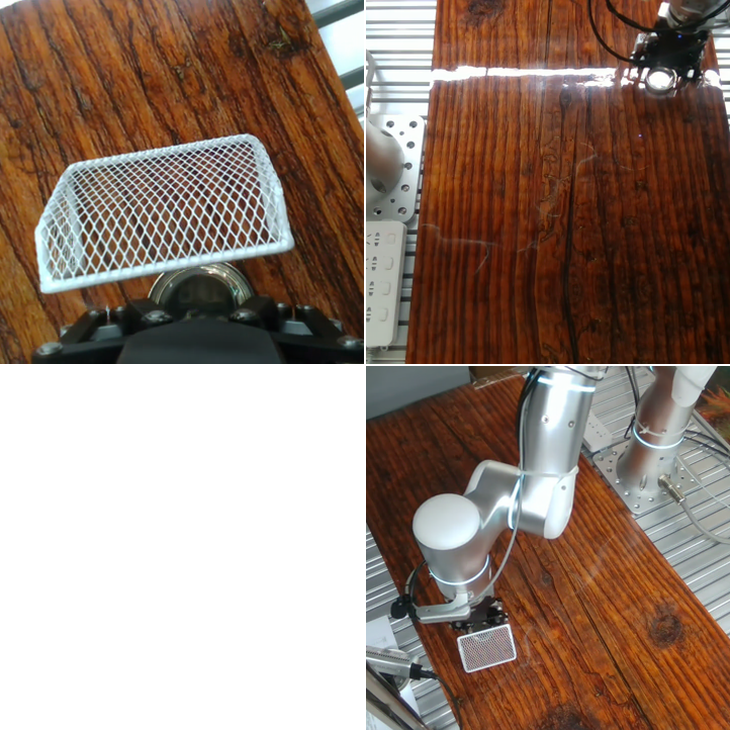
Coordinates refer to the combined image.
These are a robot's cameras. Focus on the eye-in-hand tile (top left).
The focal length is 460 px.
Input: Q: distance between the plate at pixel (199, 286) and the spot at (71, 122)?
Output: 12.5cm
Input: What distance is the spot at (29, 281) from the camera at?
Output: 28.0cm
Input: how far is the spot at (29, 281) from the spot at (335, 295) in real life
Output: 18.3cm
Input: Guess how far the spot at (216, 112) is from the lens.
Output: 27.7cm
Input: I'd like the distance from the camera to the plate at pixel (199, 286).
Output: 25.2cm
